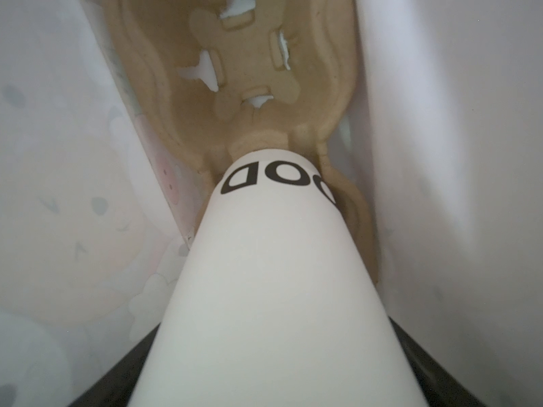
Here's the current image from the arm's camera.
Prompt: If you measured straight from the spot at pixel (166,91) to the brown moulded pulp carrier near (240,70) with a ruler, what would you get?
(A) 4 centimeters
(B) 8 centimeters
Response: A

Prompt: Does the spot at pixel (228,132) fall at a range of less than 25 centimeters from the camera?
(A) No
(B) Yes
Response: B

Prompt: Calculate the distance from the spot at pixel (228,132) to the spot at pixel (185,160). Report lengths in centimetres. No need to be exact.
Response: 3 centimeters

